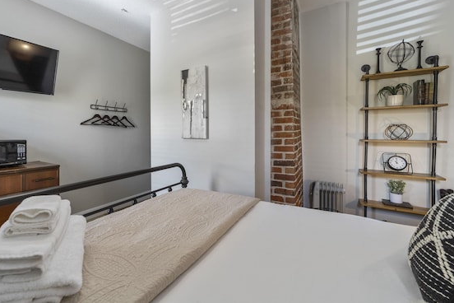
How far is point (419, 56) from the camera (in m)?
2.10
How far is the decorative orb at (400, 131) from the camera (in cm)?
221.3
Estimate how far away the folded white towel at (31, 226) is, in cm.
67.5
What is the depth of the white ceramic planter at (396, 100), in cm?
212.5
